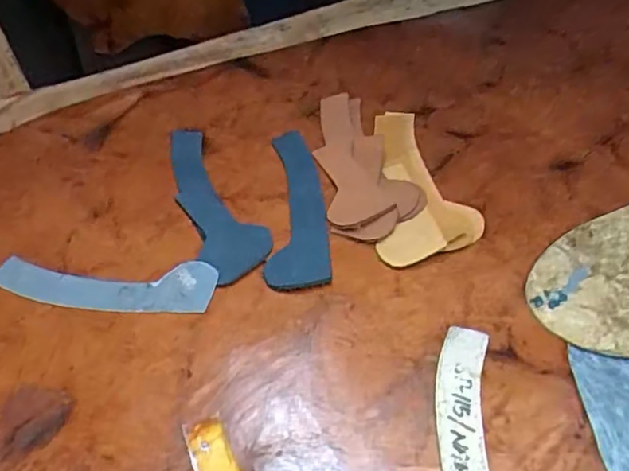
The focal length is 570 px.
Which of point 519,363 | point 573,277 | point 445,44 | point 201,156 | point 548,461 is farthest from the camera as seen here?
point 445,44

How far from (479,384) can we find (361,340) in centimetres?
9.3

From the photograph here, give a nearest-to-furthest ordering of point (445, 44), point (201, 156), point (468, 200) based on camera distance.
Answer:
point (468, 200) < point (201, 156) < point (445, 44)

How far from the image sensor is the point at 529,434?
1.295 ft

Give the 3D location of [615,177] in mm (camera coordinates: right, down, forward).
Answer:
(288, -56, 549)

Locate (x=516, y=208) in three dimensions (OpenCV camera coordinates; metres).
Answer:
(0.190, -0.025, 0.540)

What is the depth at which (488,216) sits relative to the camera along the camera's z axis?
0.532 m

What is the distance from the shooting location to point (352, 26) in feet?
2.664

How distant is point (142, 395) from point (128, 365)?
0.028m

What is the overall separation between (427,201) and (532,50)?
0.313 meters

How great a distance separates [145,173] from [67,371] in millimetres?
230

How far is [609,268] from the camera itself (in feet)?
1.567

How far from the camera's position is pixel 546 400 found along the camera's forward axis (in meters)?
0.411

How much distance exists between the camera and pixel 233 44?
2.488 feet

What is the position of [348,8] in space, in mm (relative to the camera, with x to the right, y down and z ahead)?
(49, -329, 830)

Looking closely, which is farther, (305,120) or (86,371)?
(305,120)

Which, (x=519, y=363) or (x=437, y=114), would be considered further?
(x=437, y=114)

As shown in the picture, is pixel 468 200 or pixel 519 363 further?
pixel 468 200

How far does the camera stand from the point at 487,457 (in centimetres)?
38.6

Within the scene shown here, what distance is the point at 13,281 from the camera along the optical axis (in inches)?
19.99

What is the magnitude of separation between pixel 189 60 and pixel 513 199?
44.8 cm

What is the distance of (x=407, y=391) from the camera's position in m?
0.422

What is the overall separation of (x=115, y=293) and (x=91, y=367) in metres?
0.073
